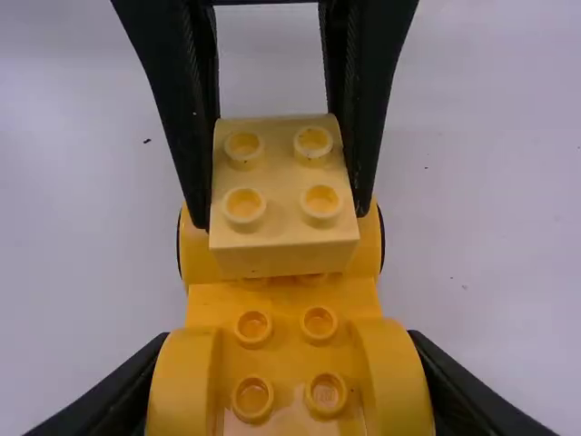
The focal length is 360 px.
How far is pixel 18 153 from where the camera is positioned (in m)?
0.16

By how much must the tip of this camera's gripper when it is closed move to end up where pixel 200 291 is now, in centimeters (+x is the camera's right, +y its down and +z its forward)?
(-2.6, -1.6, 0.2)

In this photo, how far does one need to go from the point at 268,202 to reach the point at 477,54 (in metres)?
0.23

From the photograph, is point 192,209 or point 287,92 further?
point 287,92

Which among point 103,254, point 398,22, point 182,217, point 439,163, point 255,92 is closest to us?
point 398,22

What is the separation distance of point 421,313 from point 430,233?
0.116ft

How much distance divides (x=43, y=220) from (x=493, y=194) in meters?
0.18

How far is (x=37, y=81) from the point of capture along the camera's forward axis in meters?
0.20

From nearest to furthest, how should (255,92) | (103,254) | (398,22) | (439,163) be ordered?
1. (398,22)
2. (103,254)
3. (439,163)
4. (255,92)

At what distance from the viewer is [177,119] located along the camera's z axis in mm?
74

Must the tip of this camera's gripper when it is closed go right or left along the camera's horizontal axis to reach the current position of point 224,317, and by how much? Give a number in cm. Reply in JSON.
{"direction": "left", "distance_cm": 1.8}

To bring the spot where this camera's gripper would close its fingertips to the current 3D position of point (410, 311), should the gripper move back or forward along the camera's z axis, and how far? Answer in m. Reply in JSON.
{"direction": "forward", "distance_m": 0.023}

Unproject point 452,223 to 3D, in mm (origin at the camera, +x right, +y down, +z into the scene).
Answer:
(64, 1, 142)

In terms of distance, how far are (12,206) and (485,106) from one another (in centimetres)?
23.3

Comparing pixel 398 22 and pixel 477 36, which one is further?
pixel 477 36

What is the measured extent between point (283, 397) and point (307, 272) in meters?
0.03

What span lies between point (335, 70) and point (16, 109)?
171 mm

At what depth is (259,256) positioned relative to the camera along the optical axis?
0.270 ft

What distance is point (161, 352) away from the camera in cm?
7.5

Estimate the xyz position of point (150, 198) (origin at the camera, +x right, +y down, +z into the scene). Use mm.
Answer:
(-58, -10, 145)

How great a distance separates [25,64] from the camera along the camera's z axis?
20.8cm

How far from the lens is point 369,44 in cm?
7.2

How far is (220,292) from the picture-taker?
9.7 centimetres

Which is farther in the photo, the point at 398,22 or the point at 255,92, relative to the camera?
the point at 255,92

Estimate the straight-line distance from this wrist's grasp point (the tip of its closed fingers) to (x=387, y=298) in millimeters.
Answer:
41

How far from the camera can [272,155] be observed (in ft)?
0.29

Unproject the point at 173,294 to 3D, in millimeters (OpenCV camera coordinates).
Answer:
(-39, 24, 118)
